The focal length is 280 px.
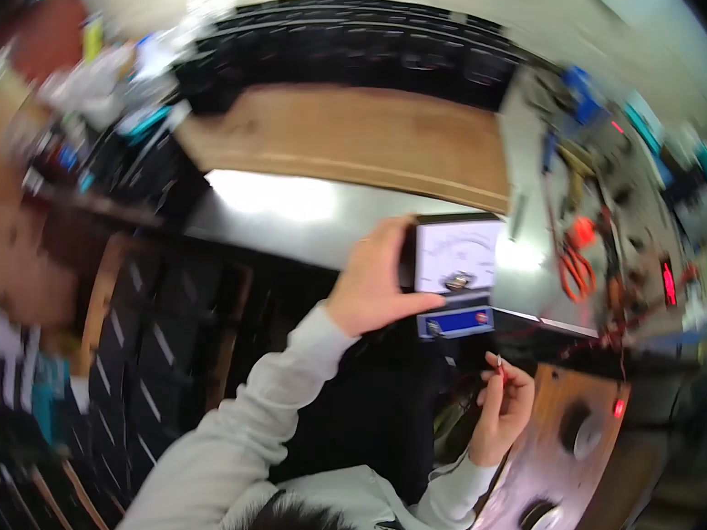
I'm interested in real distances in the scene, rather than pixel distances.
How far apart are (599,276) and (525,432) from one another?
0.305 m

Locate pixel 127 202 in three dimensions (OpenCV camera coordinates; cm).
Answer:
(-39.3, -11.2, 36.1)

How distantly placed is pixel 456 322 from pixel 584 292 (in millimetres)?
243

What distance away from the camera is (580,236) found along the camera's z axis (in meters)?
0.322

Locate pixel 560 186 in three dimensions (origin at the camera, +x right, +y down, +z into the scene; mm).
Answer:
(371, -142, 384)

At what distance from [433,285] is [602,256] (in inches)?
14.36

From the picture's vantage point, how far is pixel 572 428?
1.147 ft

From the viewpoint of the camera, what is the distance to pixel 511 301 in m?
0.313

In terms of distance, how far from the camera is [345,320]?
258 mm

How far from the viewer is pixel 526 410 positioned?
0.793ft

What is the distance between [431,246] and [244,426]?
28.8 centimetres

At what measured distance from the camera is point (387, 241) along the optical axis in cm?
27.7

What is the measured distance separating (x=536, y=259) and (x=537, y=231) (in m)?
0.053

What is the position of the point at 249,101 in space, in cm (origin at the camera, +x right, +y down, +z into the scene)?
(-19.0, -30.4, 42.7)

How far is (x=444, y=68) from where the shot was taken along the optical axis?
15.60 inches

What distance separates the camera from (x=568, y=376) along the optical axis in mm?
383

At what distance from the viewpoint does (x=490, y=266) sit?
0.287m

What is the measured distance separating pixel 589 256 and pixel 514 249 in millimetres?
189
